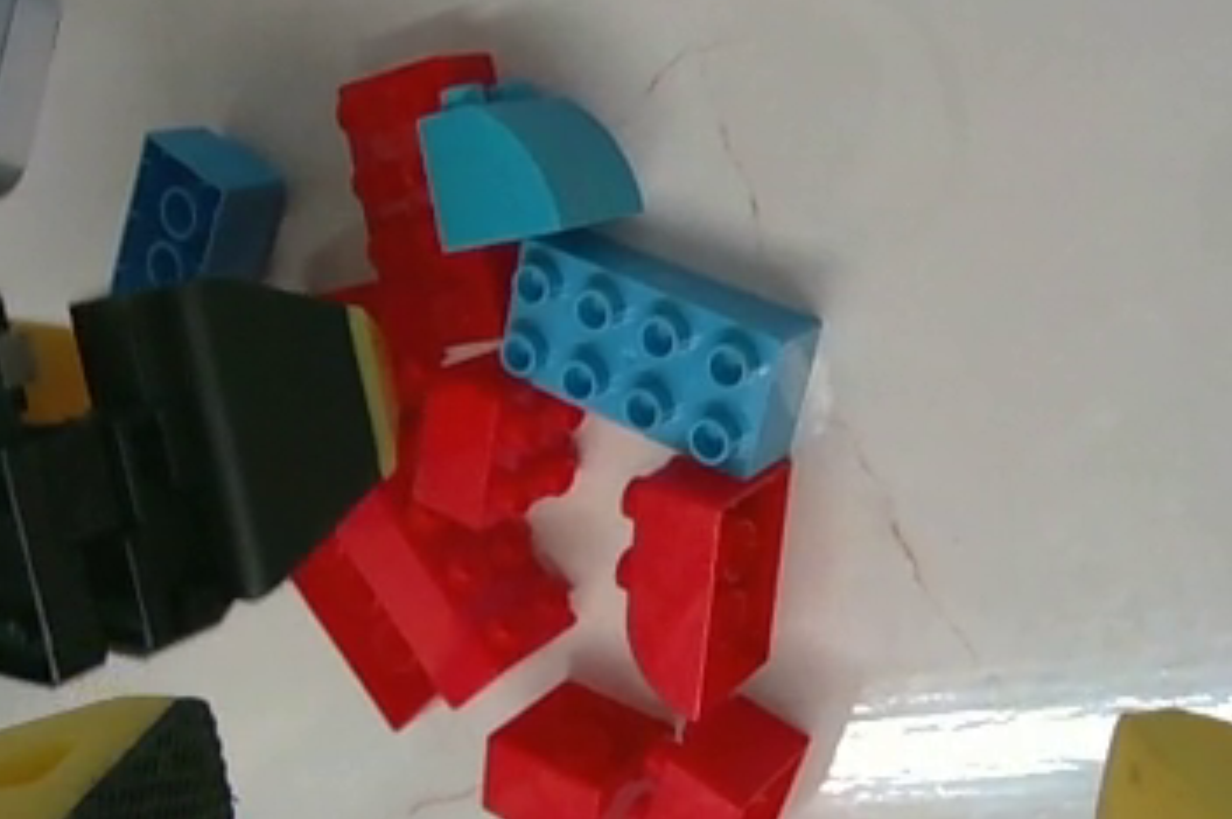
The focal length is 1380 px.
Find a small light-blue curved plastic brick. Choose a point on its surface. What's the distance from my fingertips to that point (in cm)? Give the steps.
Where the fingertips would meet: at (657, 765), depth ≈ 9.4 cm
Small light-blue curved plastic brick: at (523, 166), depth ≈ 27.6 cm
Forward = object depth - fingertip depth = 27.6 - 9.4 = 18.2 cm
Right of the fingertips ≈ -2.4 cm
Down from the fingertips ≈ -5.5 cm
Distance = sqrt(forward^2 + right^2 + down^2) = sqrt(18.2^2 + (-2.4)^2 + (-5.5)^2) = 19.2 cm
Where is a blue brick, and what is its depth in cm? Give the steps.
Location: (638, 341)
Edges: (516, 296), (800, 406)
Size in the image = sqrt((800 - 516)^2 + (406 - 296)^2) = 305 px
Actual size ≈ 6.4 cm
Depth = focal length * actual size / size in the image = 1380 * 6.4 / 305 = 29.0 cm
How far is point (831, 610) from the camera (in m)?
0.291
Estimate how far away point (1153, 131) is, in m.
0.240
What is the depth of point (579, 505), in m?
0.321
